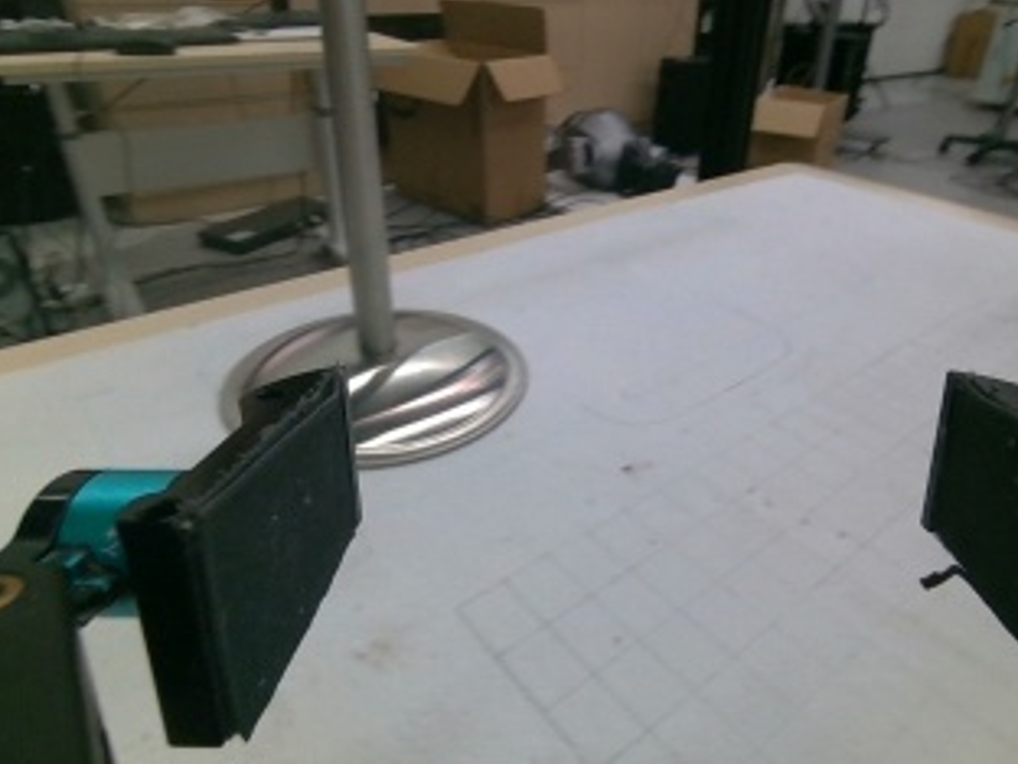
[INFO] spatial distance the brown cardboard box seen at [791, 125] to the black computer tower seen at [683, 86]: 74.0 cm.
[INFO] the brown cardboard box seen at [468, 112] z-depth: 227.0 cm.
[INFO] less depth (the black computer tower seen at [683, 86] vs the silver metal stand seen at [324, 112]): The silver metal stand.
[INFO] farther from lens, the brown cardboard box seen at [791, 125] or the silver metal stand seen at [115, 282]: The brown cardboard box.
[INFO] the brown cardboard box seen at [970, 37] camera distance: 535.9 cm.
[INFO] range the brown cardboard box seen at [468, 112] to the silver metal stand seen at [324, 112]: 54.6 cm.
